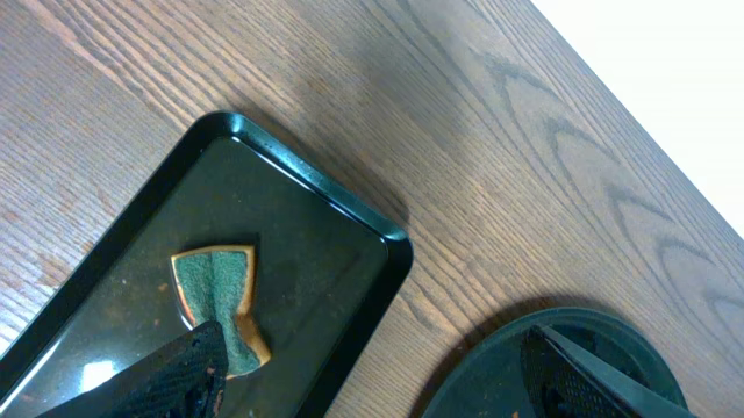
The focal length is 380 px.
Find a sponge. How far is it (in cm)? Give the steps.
Location: (213, 268)
Endpoints: (211, 246), (233, 377)
Apparent span = sqrt((233 - 211)^2 + (377 - 246)^2) = 133 px
Real span ≈ 9.2 cm
Depth = focal length * real span / apparent span = 380 * 9.2 / 133 = 26.3 cm
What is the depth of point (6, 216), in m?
0.248
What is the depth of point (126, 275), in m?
0.264
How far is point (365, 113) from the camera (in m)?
0.339
